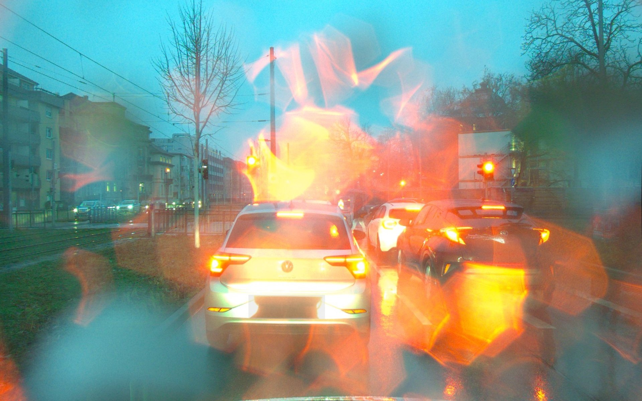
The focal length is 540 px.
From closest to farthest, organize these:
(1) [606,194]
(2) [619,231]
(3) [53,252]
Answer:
1. (2) [619,231]
2. (3) [53,252]
3. (1) [606,194]

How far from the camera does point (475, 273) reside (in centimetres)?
728

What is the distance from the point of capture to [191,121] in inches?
569

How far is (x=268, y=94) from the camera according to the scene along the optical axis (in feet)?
103

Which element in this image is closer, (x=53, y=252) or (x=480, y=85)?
(x=480, y=85)

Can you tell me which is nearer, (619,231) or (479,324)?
(479,324)

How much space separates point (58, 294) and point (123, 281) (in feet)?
4.15

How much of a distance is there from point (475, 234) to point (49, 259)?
1057 cm

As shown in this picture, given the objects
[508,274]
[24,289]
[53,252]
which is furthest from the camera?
[53,252]

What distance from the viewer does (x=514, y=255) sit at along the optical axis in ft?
23.8

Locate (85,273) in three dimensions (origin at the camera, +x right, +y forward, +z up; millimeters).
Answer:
(-4603, 10321, -1391)

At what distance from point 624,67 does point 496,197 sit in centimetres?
894

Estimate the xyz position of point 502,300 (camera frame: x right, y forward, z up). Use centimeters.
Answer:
(236, 724, -132)

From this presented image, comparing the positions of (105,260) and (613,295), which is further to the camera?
(105,260)

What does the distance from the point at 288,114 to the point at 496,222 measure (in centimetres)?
2507

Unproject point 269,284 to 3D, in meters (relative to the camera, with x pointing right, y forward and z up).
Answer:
(-0.53, 5.09, -0.79)

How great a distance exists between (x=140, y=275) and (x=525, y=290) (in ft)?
21.8

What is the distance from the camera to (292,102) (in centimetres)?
3146

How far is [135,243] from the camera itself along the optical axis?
57.3ft

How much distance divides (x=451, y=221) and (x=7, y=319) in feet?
19.1

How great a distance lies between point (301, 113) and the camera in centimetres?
3162

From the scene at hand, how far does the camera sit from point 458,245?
292 inches

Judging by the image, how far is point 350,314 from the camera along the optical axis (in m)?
5.12
